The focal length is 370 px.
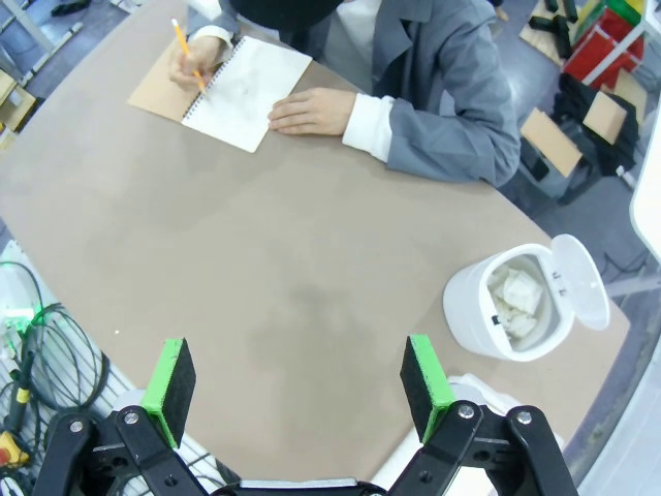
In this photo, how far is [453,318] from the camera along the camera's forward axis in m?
0.49

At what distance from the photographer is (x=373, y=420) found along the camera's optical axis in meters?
0.50

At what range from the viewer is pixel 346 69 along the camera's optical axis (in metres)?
0.70

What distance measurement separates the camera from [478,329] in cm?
41.9

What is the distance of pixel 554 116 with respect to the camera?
1265 mm

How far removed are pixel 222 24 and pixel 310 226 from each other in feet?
1.26

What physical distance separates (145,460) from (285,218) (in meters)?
0.49

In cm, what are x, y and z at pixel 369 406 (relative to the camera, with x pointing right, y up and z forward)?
(5.3, -21.4, 50.6)

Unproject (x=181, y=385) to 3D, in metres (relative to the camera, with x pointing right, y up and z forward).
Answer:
(-0.050, -0.043, 0.112)

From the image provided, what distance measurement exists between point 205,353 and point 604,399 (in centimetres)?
178.4

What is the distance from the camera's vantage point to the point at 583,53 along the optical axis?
1.41m

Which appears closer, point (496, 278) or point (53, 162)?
point (496, 278)

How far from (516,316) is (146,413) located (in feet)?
1.62

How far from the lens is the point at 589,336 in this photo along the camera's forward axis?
0.53m

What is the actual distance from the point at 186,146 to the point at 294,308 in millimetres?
315

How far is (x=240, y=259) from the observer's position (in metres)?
0.54

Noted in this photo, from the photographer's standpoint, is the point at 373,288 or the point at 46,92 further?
the point at 46,92

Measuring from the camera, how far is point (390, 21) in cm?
49.3

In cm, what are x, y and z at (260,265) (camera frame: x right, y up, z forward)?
(-10.2, -1.3, 53.5)

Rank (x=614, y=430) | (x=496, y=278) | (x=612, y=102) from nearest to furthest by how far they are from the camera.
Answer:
(x=496, y=278) → (x=612, y=102) → (x=614, y=430)

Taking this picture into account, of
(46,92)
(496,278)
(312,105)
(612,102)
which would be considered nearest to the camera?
(496,278)

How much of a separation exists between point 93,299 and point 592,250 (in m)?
1.85

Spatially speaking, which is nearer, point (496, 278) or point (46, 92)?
point (496, 278)
